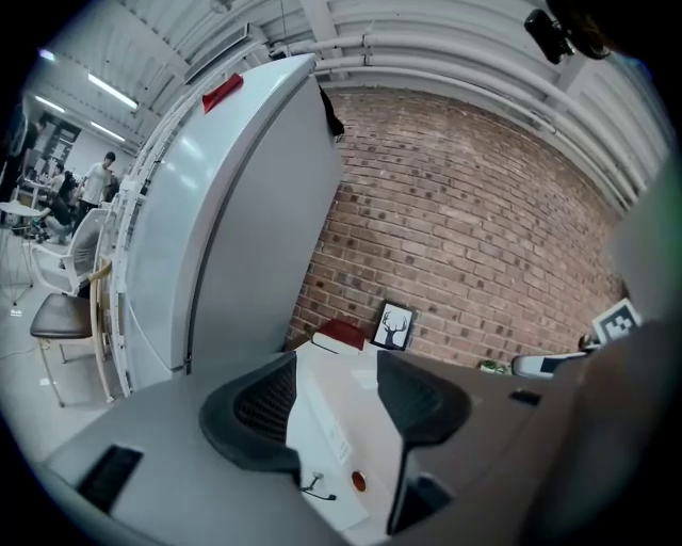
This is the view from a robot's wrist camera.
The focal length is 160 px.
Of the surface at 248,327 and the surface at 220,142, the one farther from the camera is the surface at 248,327.
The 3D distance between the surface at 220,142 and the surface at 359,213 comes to 66 cm.
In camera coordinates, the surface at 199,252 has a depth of 25 cm.
